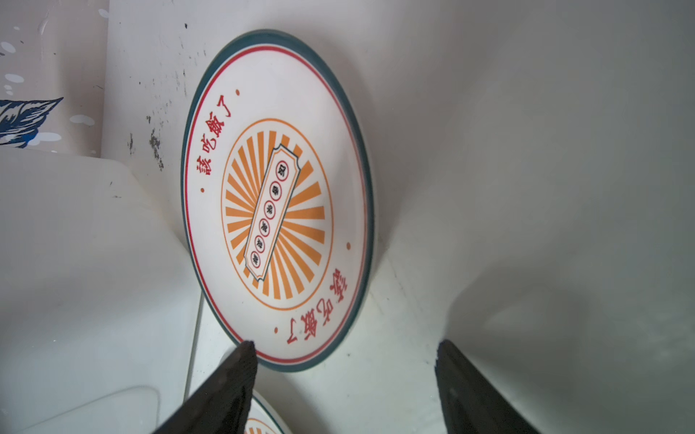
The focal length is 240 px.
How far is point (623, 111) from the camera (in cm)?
6.6
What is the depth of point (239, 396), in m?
0.080
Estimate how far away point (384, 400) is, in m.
0.122
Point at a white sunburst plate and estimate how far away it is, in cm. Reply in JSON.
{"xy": [278, 196], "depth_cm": 14.7}
